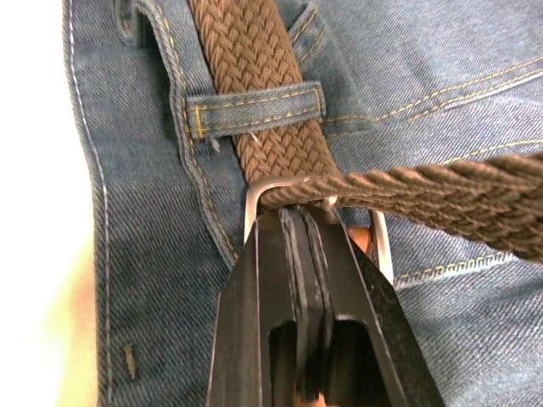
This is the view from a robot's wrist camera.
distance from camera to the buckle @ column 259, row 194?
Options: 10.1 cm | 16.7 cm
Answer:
10.1 cm
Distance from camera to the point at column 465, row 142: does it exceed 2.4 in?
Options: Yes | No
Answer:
Yes
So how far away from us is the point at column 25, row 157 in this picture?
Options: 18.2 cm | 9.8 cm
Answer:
9.8 cm
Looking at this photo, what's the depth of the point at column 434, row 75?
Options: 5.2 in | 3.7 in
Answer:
5.2 in
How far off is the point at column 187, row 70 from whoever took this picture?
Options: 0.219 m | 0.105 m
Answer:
0.105 m
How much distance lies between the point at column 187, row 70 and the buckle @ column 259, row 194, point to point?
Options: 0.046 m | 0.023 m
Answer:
0.046 m
